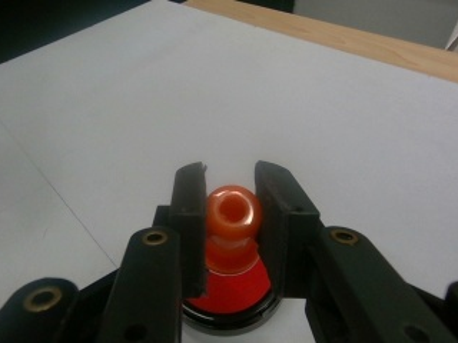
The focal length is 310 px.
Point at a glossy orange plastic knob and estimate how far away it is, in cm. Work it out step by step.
Position in the image: (234, 217)
Opposite edges: (234, 186), (234, 273)
Apparent size = 273 - 186 = 87 px
Physical size: about 2.7 cm
Depth = focal length * physical size / apparent size = 310 * 2.7 / 87 = 9.6 cm
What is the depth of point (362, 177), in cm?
20.6
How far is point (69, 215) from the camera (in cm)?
21.1
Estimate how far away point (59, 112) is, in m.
0.30
